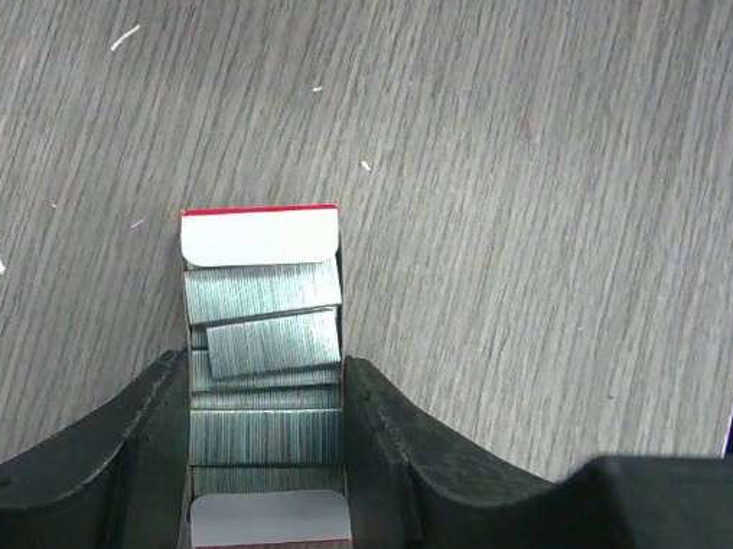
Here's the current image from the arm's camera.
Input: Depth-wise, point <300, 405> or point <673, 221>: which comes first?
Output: point <300, 405>
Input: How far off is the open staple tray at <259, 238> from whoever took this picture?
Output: 13.9 centimetres
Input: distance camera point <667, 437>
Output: 16.6 centimetres
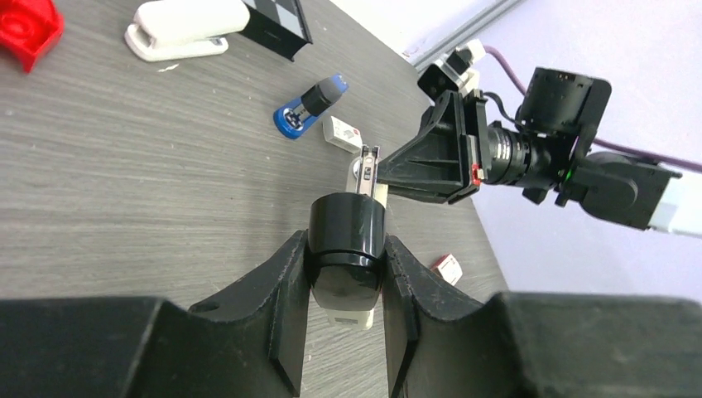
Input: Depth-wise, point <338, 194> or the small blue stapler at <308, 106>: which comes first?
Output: point <338, 194>
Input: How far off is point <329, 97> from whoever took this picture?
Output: 36.7 centimetres
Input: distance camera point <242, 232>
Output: 28.8 centimetres
